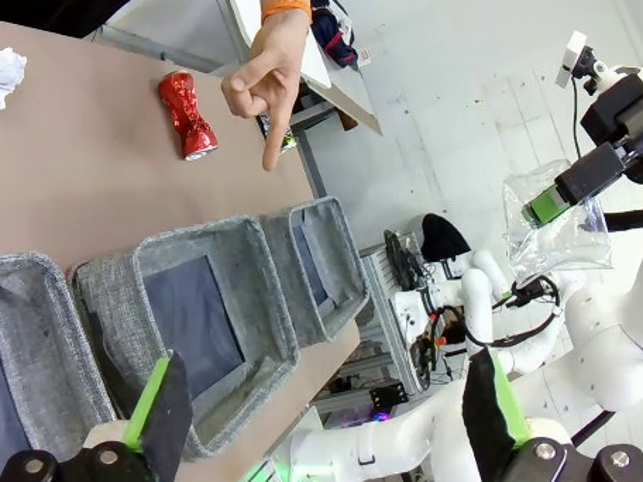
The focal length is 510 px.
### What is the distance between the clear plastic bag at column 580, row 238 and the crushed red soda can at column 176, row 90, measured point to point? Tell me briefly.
Estimated: 555 mm.

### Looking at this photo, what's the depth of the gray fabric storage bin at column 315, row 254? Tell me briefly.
It's about 1025 mm away.

